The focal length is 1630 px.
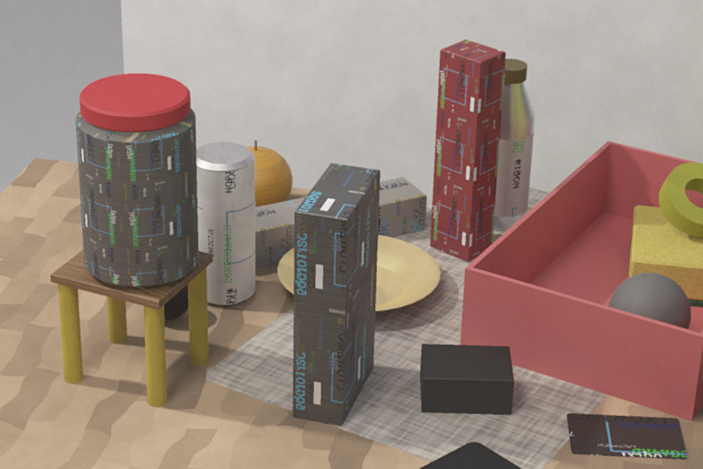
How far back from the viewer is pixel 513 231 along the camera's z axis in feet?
4.51

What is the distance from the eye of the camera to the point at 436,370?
125.4cm

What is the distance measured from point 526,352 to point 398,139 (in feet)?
2.06

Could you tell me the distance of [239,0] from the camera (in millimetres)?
1865

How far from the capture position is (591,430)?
4.074 ft

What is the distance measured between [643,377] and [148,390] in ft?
1.25

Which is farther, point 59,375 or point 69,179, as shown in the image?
point 69,179

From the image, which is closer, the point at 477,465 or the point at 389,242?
the point at 477,465

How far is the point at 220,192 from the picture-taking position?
1.34 m

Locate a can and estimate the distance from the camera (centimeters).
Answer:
[227,220], 135.6 centimeters

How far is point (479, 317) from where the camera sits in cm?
132.3

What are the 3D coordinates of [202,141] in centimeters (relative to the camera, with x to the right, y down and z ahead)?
(-17.8, -11.1, 195.7)

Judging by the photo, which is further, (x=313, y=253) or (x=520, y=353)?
(x=520, y=353)

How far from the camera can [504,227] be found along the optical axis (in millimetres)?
1534

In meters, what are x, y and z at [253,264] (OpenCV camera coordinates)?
(-0.084, 0.026, 1.397)

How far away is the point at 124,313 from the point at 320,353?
0.20m

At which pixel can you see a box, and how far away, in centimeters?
(335, 292), 118.8 centimeters

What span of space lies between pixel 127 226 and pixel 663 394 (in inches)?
16.93

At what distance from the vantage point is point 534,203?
1.59 meters
